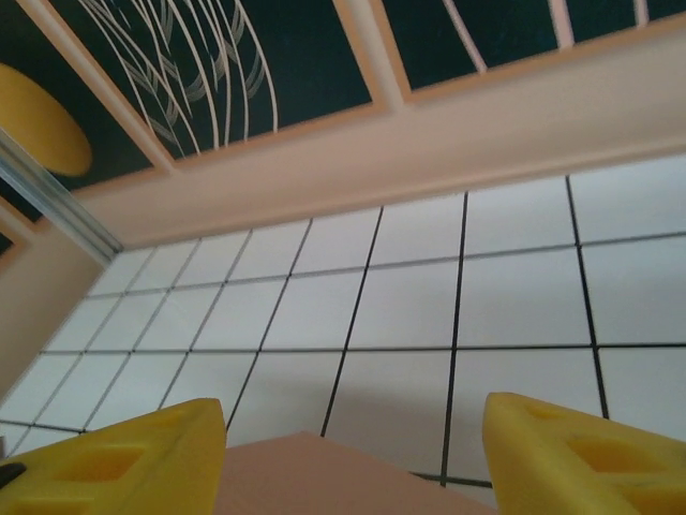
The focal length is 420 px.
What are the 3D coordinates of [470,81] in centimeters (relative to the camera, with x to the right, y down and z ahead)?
(12.5, -17.8, 41.4)

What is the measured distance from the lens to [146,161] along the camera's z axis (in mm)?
614

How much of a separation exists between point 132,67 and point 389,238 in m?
0.368

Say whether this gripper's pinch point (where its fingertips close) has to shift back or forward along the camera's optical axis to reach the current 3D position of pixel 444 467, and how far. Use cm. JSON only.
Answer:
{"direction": "forward", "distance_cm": 19.2}

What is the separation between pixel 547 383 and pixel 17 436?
58.7 centimetres

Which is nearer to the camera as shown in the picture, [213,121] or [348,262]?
[348,262]

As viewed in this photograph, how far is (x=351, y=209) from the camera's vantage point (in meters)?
0.540

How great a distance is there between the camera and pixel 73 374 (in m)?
0.542

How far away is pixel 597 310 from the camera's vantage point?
31.5cm

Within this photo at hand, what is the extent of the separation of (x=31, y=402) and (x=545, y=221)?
2.120 ft

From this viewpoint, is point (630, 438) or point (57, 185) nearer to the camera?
point (630, 438)

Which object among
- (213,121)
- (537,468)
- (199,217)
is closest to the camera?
(537,468)

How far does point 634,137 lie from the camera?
406 mm

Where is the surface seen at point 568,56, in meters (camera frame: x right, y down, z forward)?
(0.202, -0.184, 0.375)

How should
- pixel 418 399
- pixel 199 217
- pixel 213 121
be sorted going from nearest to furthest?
pixel 418 399 < pixel 213 121 < pixel 199 217

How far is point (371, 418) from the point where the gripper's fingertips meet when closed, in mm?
255

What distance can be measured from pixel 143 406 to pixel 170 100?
361 mm

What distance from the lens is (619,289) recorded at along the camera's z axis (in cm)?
31.9

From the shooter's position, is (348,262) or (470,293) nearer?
(470,293)

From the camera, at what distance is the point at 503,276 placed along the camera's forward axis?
372mm

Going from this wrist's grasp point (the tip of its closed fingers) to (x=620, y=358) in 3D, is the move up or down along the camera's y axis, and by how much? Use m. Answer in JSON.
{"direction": "down", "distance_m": 0.031}

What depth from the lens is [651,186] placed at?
14.60 inches

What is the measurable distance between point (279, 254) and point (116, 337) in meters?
0.249

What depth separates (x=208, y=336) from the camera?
48.3cm

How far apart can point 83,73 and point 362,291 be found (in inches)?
17.57

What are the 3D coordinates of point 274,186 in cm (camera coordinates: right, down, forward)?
(-9.3, -10.4, 58.4)

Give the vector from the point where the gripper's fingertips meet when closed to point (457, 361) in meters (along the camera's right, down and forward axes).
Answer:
(0.089, 0.044, 0.242)
